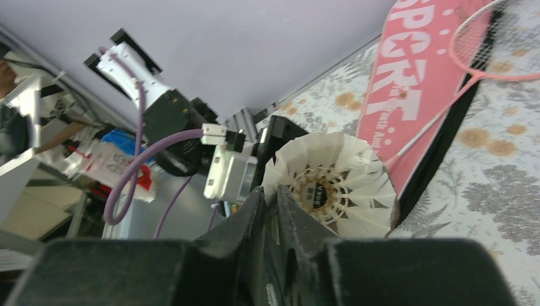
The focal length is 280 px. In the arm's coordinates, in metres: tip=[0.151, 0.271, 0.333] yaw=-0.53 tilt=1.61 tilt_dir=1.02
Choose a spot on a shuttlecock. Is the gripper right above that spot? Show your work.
Shuttlecock: at (328, 166)
Going straight down, the gripper lands at: (271, 190)
Offset right in the image ≈ 0.030 m
Offset up in the image ≈ 0.012 m
Image right, in the arm's axes = (cos(yaw), sin(yaw)) = (cos(-0.53), sin(-0.53)) = (0.863, -0.506)
Image up, in the arm's axes = (-sin(yaw), cos(yaw)) = (0.506, 0.863)
Move = offset right × image right + offset up × image up = 0.030 × (0.863, -0.506) + 0.012 × (0.506, 0.863) = (0.032, -0.005) m
Goal = tip + move = (0.151, 0.271) + (0.032, -0.005) = (0.183, 0.266) m
Distance to move = √(0.032² + (-0.005)²) = 0.032 m
Lined up (within 0.02 m)? 0.032 ≥ 0.02, so no
